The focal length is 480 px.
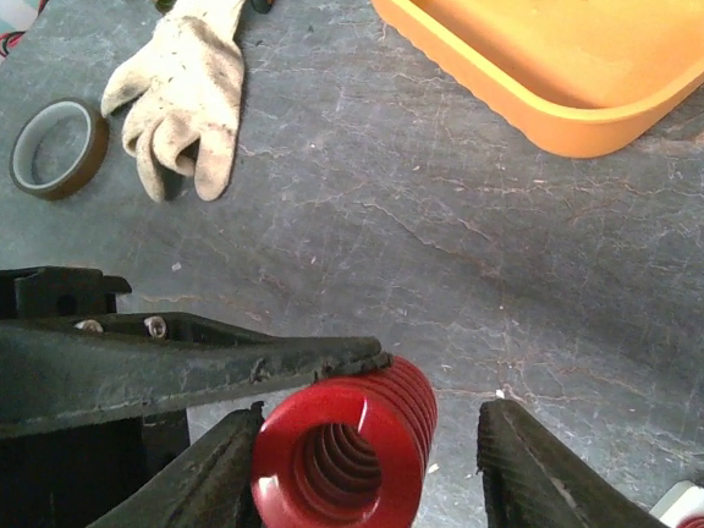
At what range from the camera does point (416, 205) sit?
30.1 cm

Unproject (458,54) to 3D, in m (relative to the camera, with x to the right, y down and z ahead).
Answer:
(0.059, -0.116, 0.260)

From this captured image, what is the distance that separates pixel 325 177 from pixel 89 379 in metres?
0.253

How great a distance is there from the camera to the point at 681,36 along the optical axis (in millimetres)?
278

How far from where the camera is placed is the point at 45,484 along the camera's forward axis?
0.110 metres

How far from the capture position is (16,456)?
10.3cm

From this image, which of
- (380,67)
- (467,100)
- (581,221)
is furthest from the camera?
(380,67)

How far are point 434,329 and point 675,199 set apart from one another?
150 millimetres

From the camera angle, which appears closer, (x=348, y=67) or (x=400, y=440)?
(x=400, y=440)

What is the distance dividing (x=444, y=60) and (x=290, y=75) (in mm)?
123

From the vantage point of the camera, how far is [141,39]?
42.5cm

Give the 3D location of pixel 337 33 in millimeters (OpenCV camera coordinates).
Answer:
(-11, -175, 359)

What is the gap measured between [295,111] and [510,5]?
16.6 cm

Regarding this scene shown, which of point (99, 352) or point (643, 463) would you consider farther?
point (643, 463)

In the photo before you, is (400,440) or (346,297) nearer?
(400,440)

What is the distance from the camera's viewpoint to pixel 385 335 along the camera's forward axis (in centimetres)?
28.4

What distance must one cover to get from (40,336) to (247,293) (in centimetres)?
22.9

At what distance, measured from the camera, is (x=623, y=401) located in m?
0.237

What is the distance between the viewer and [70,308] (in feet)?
0.445

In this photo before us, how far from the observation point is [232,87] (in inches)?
14.29

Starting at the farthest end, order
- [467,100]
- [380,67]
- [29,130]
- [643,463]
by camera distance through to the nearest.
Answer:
[29,130], [380,67], [467,100], [643,463]

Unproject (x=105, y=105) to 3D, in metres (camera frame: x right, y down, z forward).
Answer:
(-0.206, -0.132, 0.396)

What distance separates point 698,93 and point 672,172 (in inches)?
2.02
